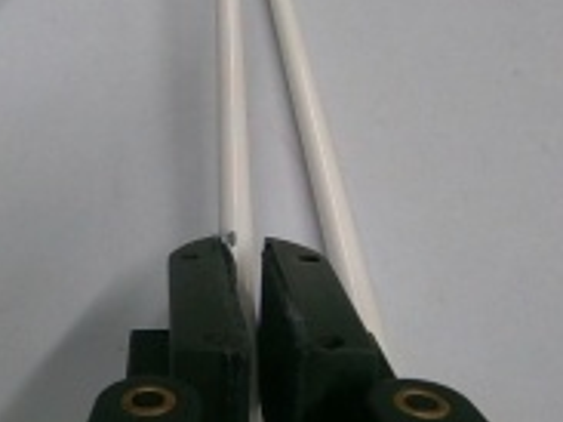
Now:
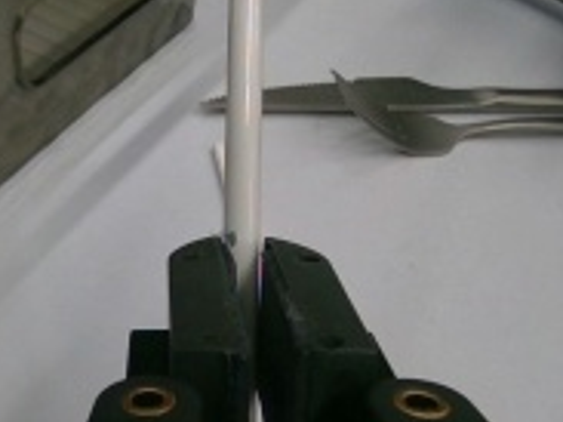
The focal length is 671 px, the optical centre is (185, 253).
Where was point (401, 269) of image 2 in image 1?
[503, 75]
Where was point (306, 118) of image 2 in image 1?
out of view
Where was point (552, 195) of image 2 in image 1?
out of view
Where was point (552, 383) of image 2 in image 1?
out of view
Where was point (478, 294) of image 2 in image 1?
out of view
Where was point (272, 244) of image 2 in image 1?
on the gripper
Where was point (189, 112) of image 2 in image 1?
out of view
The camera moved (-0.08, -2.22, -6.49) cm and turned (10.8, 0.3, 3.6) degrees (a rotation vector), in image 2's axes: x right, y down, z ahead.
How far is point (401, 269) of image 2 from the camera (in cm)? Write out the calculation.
Match in image 1: (503, 75)
Lens distortion: small
Without the rotation = (503, 75) rotated by (-10.8, -0.3, -3.6) degrees = (481, 187)
Disparity in y = 187 − 269 = -82 px
Pixels from centre = 187 − 253 = -66 px
Depth = (focal length × move down − pixels from centre × move ahead) ÷ disparity = (671 × (-2.22) − (-66) × (-6.49)) ÷ (-82) = (-1489.62 − 428.34) ÷ (-82) = -1917.96 ÷ (-82) = 23.4 cm
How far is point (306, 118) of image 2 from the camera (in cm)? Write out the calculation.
Match in image 1: out of view, so can't triangulate
Depth by eye ≈ 27.1 cm
